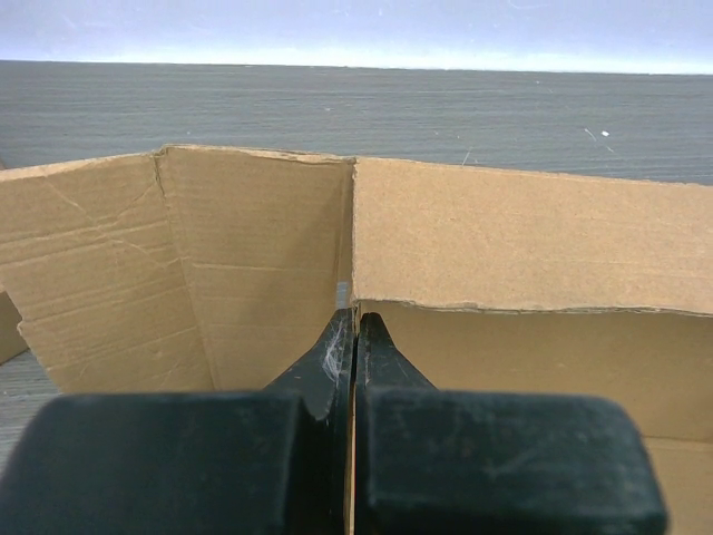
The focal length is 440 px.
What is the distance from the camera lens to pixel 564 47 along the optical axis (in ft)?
1.639

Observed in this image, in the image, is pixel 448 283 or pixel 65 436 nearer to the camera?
pixel 65 436

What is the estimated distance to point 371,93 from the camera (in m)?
0.450

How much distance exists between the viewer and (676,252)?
0.128 m

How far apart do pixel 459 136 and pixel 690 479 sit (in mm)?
319

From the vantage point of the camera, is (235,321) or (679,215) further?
(235,321)

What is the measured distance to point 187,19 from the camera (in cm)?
44.2

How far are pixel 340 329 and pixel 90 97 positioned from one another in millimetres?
420

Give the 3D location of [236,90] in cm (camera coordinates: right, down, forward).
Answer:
(-12.1, -17.9, 43.5)

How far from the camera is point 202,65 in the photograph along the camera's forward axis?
45.3 cm

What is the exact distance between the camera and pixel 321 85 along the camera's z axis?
0.451 meters

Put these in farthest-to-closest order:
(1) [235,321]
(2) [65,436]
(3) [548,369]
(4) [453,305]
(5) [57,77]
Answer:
1. (5) [57,77]
2. (3) [548,369]
3. (1) [235,321]
4. (4) [453,305]
5. (2) [65,436]

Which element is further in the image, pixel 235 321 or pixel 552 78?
pixel 552 78

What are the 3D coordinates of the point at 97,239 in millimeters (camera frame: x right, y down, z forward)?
(-89, -10, 148)

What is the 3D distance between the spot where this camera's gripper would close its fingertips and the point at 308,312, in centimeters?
5.0

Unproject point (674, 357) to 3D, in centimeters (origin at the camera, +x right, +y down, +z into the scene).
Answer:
(16.1, 4.4, 21.8)

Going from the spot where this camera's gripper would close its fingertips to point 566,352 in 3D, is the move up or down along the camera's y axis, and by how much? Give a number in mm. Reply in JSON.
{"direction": "down", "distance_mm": 24}

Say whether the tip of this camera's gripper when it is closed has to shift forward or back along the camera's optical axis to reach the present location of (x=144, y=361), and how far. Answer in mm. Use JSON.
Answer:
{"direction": "forward", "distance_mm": 37}

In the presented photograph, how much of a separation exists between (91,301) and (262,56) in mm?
401

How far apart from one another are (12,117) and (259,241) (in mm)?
372

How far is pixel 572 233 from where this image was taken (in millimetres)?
130

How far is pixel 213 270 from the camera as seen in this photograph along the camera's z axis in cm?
17.8

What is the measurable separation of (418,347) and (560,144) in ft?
1.076

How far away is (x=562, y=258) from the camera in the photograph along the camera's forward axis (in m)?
0.123

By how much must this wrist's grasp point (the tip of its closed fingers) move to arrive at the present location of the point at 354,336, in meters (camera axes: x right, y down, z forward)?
(0.002, 0.002, -0.023)

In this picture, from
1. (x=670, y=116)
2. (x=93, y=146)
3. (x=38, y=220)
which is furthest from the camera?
(x=670, y=116)

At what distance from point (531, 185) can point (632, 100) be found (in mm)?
447
